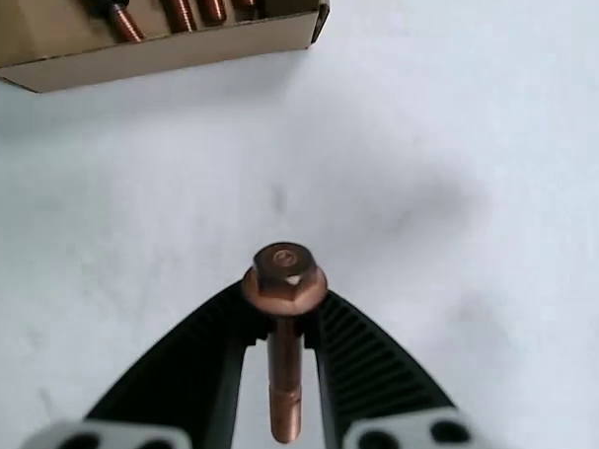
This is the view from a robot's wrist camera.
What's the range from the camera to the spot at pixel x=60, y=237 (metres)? roughly 0.247 m
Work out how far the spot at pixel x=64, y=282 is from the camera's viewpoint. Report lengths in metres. roughly 0.249 m
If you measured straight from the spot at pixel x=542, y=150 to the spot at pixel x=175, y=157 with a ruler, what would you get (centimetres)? roughly 21.1 cm
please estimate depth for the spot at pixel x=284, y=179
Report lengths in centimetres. roughly 25.4 cm
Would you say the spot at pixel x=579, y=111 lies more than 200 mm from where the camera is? yes
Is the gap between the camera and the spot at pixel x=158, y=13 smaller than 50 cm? yes
